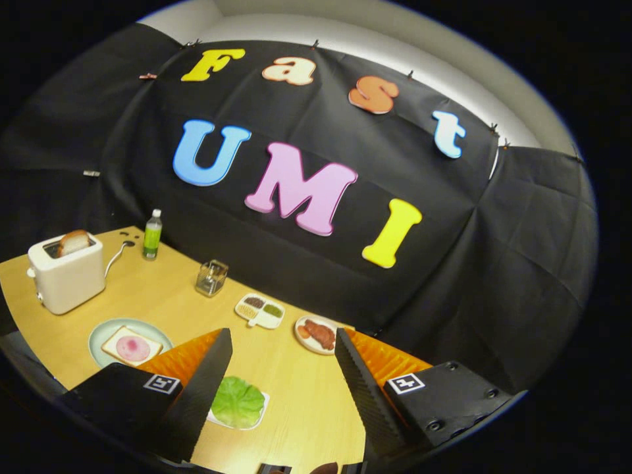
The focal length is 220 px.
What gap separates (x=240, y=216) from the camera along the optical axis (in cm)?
80.0

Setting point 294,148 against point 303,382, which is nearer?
point 303,382

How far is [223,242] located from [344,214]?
0.499m

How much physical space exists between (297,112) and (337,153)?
24.6 centimetres

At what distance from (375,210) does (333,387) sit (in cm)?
67.5

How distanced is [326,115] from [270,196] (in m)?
0.424

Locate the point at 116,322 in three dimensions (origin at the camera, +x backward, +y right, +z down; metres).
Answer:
(-0.291, -0.447, 0.223)

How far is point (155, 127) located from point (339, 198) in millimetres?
976

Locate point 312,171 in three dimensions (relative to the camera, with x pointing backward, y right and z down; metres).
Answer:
(-0.753, -0.008, -0.273)

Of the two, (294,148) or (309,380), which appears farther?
(294,148)

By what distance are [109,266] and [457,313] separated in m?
1.271

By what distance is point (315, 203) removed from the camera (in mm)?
780

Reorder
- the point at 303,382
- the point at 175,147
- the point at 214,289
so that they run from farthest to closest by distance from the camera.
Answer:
the point at 175,147 > the point at 214,289 > the point at 303,382

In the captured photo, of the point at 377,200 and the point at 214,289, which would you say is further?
the point at 377,200

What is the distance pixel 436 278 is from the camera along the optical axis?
78.4cm

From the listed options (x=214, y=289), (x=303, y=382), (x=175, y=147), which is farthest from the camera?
(x=175, y=147)

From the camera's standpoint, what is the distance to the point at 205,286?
0.628 metres

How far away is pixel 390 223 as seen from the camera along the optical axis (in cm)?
78.7

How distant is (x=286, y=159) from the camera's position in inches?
29.32

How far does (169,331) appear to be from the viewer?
405mm

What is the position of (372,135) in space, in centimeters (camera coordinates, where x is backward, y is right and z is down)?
(-71.1, 22.2, -43.6)

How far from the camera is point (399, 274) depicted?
2.730ft

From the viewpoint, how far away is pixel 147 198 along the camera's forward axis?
0.792 metres
